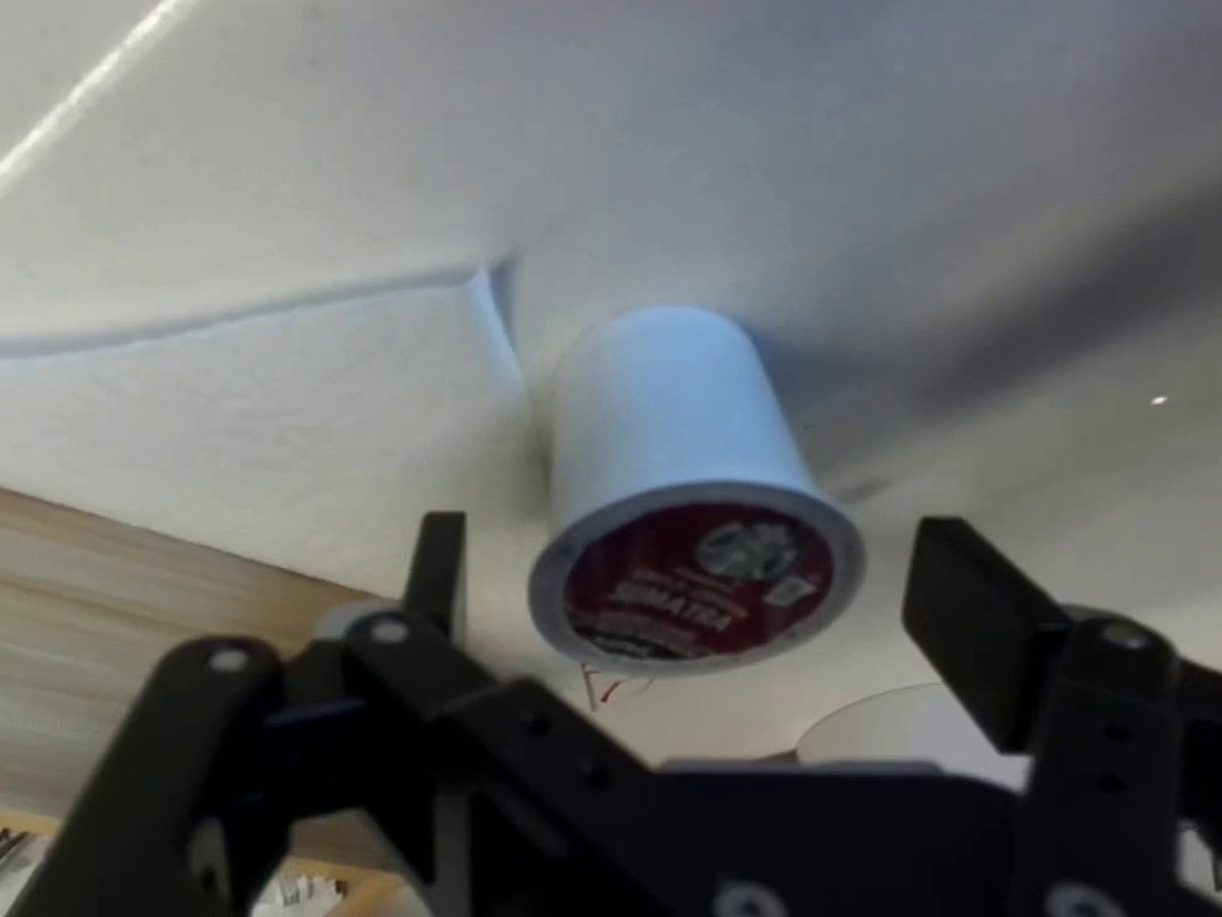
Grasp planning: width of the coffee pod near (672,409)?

1.7 inches

